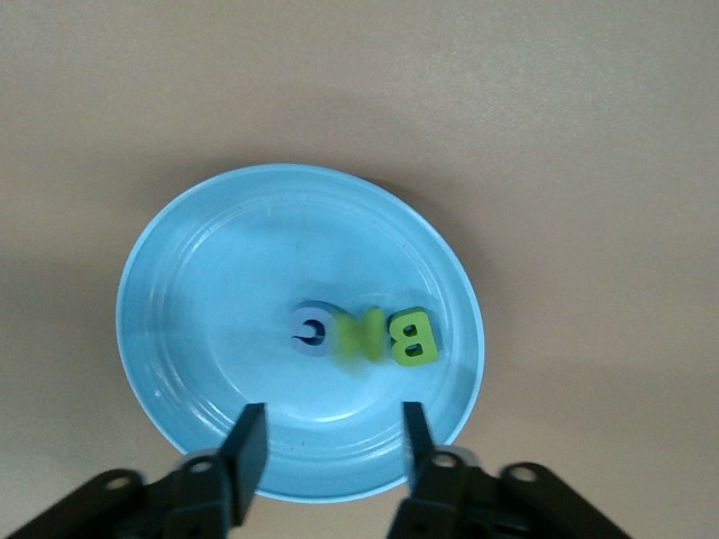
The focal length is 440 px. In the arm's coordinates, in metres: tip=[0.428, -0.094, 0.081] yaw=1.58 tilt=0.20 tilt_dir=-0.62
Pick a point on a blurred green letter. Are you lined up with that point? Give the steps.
Blurred green letter: at (360, 338)
Spot straight below the gripper: (359, 336)
Error right in the picture ≈ 0.000 m
Error up in the picture ≈ -0.002 m
Picture right, in the arm's axes = (cos(yaw), sin(yaw)) = (cos(1.58), sin(1.58)) = (-0.009, 1.000)
Picture up, in the arm's axes = (-sin(yaw), cos(yaw)) = (-1.000, -0.009)
Move = error right × picture right + error up × picture up = 0.000 × (-0.009, 1.000) + (-0.002) × (-1.000, -0.009) = (0.002, 0.000) m
Goal = tip + move = (0.428, -0.094) + (0.002, 0.000) = (0.430, -0.094) m
Distance to move = √(0.002² + 0.000²) = 0.002 m
Lined up (within 0.02 m)? 0.002 < 0.02, so yes
